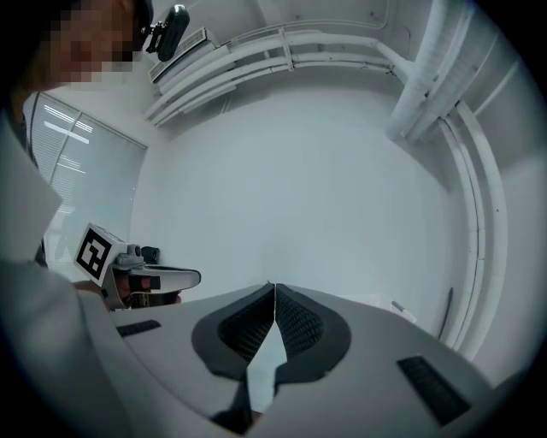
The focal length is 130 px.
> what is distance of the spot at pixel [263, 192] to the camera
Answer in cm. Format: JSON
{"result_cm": 93.9}
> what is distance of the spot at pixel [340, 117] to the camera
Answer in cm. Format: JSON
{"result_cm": 86.0}
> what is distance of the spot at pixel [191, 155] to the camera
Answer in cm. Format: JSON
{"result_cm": 127.3}
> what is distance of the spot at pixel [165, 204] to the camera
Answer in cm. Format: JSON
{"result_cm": 128.4}
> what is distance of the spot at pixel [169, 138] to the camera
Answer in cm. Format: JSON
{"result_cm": 154.5}
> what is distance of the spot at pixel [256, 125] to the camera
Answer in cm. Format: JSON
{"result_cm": 106.7}
